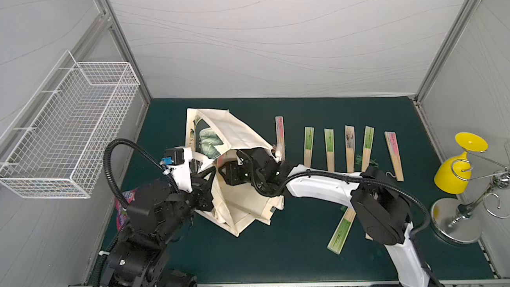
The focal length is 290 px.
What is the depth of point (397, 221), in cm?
54.5
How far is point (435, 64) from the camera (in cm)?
112.9
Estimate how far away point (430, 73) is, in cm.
116.3
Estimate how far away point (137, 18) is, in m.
0.975
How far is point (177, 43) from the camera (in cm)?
104.6
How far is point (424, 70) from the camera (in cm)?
118.0
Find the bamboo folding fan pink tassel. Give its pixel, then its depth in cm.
(349, 131), 112.4 cm
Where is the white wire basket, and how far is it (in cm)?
(96, 100), 79.3 cm
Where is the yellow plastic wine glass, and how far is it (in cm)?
(453, 174), 68.7 cm
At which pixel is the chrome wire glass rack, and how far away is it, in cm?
(464, 226), 88.0 cm
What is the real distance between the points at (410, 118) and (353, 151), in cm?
33.4
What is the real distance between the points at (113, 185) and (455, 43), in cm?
115.6
